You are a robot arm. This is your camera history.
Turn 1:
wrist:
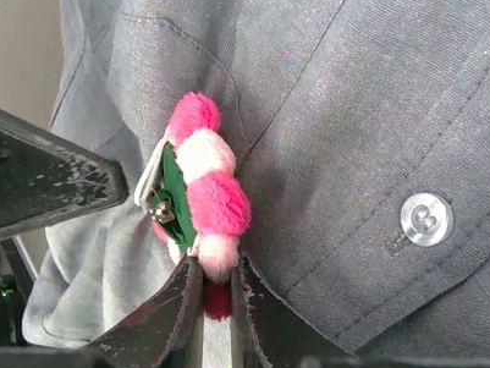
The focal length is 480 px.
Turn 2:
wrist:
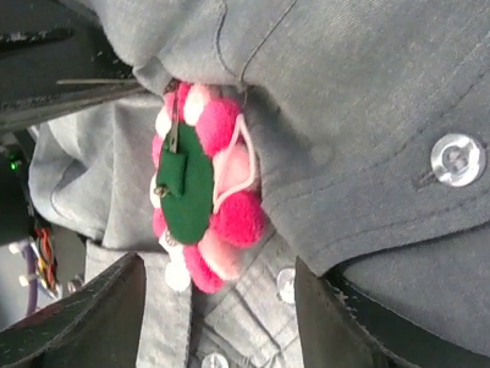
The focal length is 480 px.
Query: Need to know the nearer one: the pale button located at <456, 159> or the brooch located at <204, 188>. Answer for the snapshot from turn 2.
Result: the pale button
